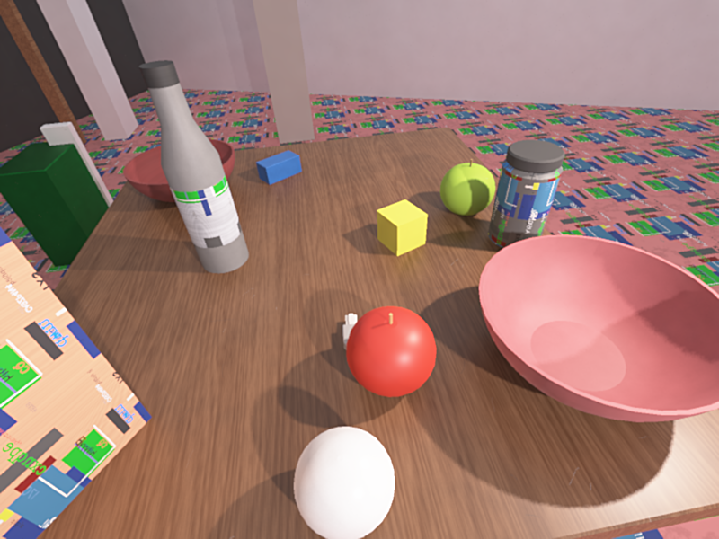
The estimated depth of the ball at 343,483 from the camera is 225 millimeters.
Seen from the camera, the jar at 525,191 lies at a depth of 423 millimeters.
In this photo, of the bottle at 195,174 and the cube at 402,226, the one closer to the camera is the bottle.
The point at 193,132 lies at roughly 385 millimeters from the camera.
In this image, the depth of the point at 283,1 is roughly 2272 millimeters.
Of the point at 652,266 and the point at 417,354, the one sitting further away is the point at 652,266.
